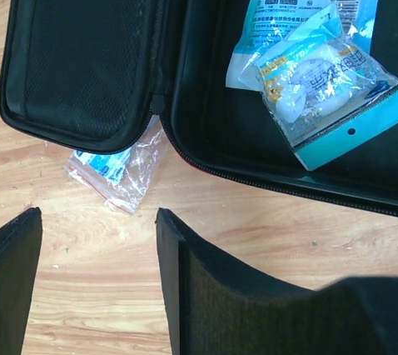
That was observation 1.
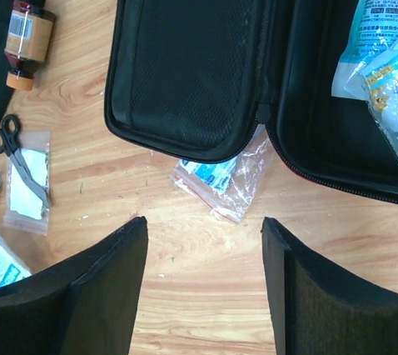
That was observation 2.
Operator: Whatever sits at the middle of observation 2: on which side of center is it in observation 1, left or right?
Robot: left
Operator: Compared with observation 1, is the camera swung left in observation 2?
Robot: yes
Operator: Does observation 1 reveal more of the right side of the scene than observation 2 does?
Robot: yes
